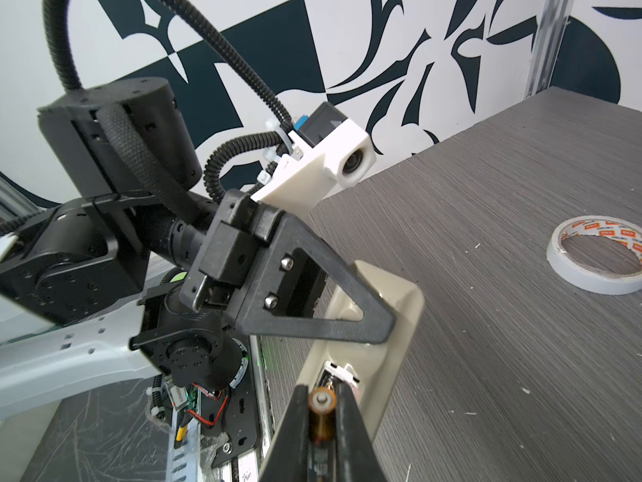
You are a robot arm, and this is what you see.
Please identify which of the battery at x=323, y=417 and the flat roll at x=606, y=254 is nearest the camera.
The battery
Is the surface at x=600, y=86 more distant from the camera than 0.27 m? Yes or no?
Yes
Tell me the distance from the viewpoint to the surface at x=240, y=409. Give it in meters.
0.326 m
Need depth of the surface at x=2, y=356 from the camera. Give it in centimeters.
25.4 cm
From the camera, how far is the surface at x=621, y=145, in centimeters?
41.9 cm
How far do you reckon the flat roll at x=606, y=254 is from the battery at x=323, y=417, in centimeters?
42.1 cm
